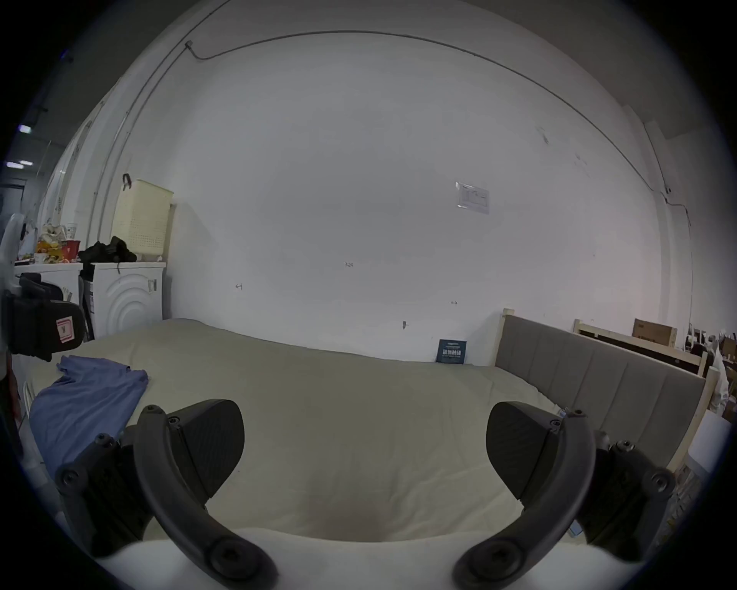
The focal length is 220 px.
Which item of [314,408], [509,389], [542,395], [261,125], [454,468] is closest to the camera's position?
[454,468]

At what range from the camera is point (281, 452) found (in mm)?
374

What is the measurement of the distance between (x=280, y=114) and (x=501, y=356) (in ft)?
6.805

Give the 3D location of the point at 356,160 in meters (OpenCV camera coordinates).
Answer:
(-0.068, -0.778, 1.104)

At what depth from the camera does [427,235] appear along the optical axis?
114.5 centimetres

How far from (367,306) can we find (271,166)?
1.035m

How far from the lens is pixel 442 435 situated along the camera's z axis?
50.1 cm

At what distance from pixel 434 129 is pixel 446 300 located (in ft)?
3.541

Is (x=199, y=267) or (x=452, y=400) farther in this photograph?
(x=199, y=267)

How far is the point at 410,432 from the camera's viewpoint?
514mm

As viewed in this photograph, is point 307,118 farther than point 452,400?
Yes

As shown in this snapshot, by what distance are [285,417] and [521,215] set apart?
1610mm

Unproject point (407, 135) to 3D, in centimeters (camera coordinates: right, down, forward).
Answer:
(23.5, -97.6, 108.9)

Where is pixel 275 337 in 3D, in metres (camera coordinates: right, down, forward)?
(-0.540, 0.245, 1.177)

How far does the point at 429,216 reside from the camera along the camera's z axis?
1.136 m

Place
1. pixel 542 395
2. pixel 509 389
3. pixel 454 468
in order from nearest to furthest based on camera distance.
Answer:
pixel 454 468 → pixel 542 395 → pixel 509 389

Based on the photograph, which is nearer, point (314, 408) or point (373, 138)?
point (314, 408)

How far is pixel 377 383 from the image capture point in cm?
80.7

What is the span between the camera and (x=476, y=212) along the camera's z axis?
1136 millimetres

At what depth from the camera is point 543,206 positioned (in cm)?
112.4

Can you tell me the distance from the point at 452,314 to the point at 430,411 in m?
0.673

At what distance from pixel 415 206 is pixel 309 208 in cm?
58.9

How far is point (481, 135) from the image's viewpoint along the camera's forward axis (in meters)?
1.081
